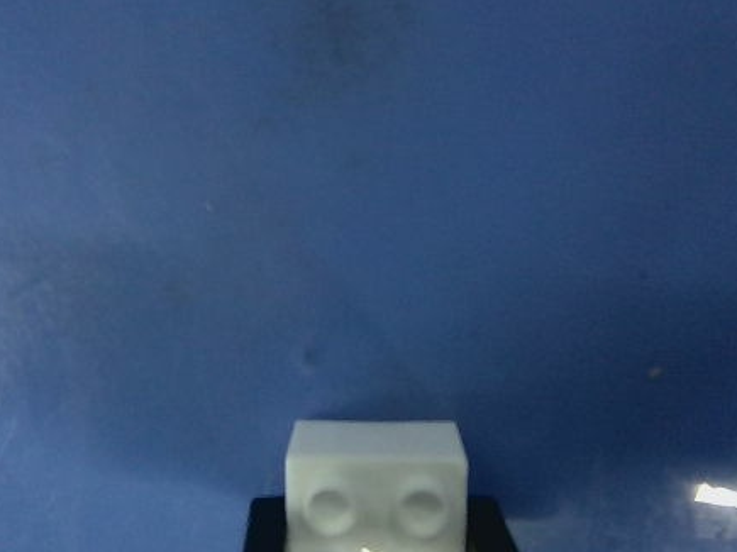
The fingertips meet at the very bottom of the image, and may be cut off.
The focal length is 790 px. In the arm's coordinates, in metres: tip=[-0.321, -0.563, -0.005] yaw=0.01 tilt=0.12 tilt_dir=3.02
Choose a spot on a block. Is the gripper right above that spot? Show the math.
Block: pixel (373, 490)
Going straight down, the gripper lands at: (380, 538)
Error right in the image ≈ 0.000 m
Error up in the image ≈ 0.019 m
Image right, in the arm's axes = (cos(yaw), sin(yaw)) = (cos(0.01), sin(0.01)) = (1.000, 0.010)
Image up, in the arm's axes = (-sin(yaw), cos(yaw)) = (-0.010, 1.000)
Move = error right × image right + error up × image up = 0.000 × (1.000, 0.010) + 0.019 × (-0.010, 1.000) = (0.000, 0.019) m
New position = tip + move = (-0.321, -0.563) + (0.000, 0.019) = (-0.321, -0.544) m
Length of the move = √(0.000² + 0.019²) = 0.019 m
Lined up (within 0.02 m)? 0.019 < 0.02, so yes
